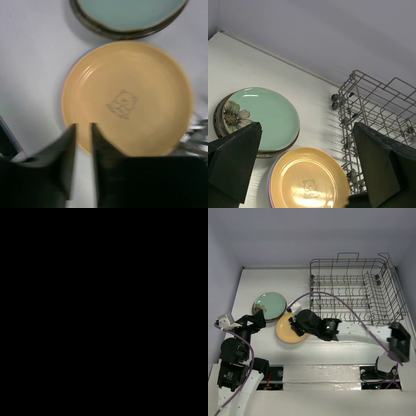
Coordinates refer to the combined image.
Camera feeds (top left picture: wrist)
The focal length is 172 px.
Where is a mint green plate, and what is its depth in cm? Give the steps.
Location: (132, 11)
Edges: (78, 19), (174, 19)
Size in the image = 174 - 78 = 96 px
Real size ~ 15.6 cm
Distance from the camera = focal length * real size / size in the image = 172 * 15.6 / 96 = 27.9 cm
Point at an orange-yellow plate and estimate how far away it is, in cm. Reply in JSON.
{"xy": [132, 95], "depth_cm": 29.6}
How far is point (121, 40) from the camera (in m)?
0.289
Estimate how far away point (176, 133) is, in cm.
26.0
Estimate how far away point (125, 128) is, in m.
0.291
